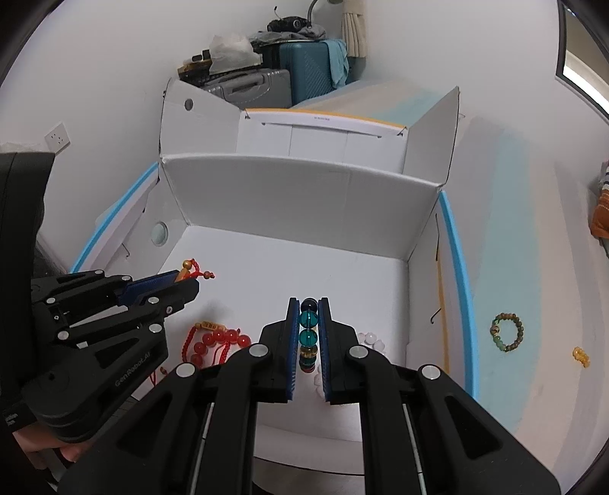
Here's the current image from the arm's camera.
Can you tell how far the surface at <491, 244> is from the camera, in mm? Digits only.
315

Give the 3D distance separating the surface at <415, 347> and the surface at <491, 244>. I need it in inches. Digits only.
10.2

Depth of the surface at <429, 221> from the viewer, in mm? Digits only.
224

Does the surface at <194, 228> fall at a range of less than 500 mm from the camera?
Yes.

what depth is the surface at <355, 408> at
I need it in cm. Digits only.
18.1

